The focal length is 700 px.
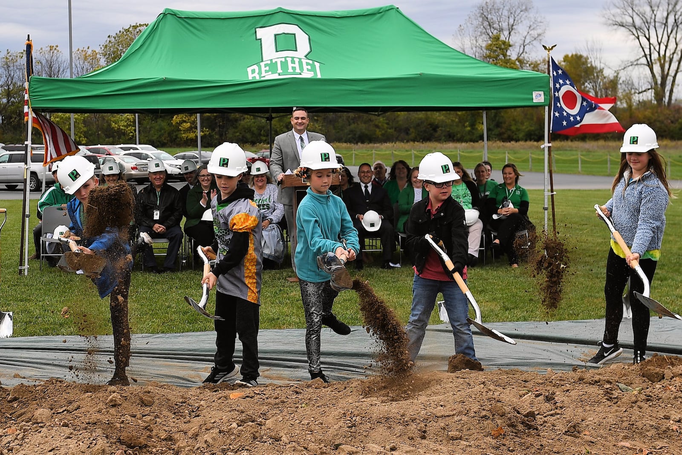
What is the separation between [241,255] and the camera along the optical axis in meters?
4.73

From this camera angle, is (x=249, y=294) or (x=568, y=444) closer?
(x=568, y=444)

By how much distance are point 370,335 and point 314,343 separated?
0.84m

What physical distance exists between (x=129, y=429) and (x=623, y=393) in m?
2.94

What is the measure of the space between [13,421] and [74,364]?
1423mm

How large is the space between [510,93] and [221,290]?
6054mm

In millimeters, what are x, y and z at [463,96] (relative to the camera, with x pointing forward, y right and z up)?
(9422, 1652, 1755)

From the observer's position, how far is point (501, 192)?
34.7ft

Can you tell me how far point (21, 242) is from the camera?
31.3 ft

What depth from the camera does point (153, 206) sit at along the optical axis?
1007 cm

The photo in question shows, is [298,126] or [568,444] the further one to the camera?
[298,126]

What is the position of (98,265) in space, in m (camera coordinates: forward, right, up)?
(4.79, -1.66, -0.26)

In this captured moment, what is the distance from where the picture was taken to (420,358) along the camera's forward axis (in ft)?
18.0

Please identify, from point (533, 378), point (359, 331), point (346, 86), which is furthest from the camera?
point (346, 86)

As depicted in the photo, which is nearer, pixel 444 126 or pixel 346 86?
pixel 346 86

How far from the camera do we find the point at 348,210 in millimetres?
10211

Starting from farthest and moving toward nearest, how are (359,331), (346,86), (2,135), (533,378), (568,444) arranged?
1. (2,135)
2. (346,86)
3. (359,331)
4. (533,378)
5. (568,444)

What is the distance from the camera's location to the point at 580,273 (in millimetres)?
9555

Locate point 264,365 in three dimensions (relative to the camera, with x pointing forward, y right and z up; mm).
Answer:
(5422, -588, -1063)

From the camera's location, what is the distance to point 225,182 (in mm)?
4867

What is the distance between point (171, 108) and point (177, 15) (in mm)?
2328

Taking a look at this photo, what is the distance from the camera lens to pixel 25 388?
453cm

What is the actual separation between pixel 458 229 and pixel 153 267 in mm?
6031
